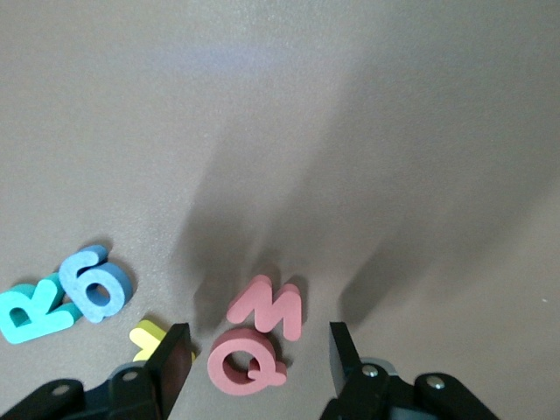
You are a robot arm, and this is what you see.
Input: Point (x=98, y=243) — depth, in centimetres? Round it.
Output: 15 centimetres.
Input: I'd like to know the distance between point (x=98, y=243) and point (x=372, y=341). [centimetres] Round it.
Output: 14 centimetres.
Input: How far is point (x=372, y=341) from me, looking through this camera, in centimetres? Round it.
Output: 17 centimetres.
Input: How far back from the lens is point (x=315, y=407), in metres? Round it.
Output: 0.18 metres.
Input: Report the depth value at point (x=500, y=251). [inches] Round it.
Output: 6 inches.
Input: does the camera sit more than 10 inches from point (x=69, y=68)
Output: No.
